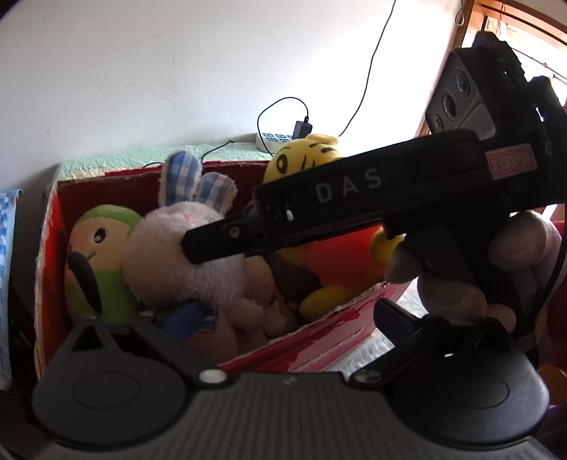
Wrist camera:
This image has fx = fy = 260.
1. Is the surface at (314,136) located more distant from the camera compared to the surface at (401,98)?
no
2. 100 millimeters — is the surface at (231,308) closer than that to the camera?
no
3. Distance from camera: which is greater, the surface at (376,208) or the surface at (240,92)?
the surface at (240,92)
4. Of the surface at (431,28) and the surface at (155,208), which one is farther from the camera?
the surface at (431,28)
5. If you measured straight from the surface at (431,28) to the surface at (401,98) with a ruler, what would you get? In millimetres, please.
approximately 443 millimeters
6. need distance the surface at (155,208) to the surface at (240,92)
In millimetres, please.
approximately 526 millimeters
